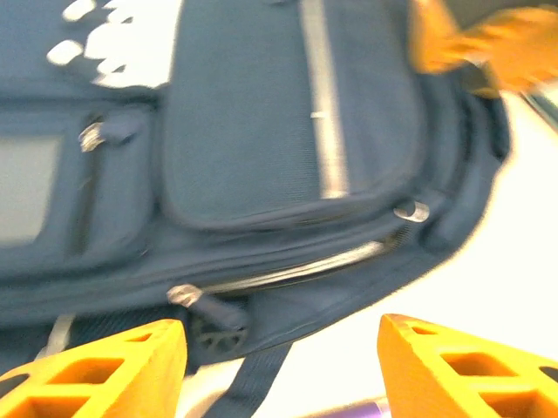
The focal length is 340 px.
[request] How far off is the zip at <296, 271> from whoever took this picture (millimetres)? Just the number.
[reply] 193
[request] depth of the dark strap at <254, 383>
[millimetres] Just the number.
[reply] 218
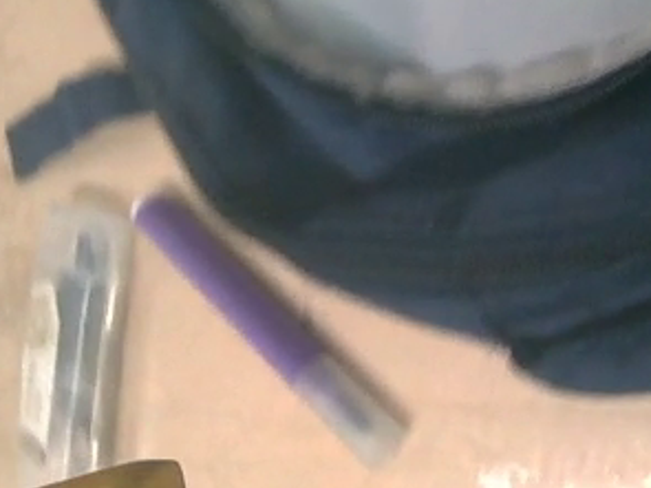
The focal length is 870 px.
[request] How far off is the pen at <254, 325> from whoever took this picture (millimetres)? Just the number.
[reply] 293
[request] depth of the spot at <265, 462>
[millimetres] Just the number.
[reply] 309
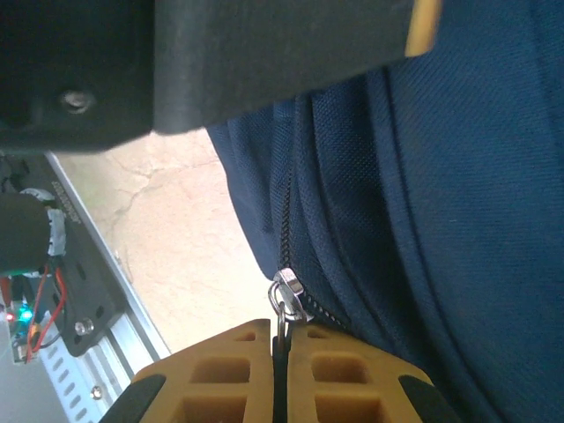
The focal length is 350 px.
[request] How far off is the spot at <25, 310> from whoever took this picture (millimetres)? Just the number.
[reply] 296
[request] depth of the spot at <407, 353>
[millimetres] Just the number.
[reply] 78
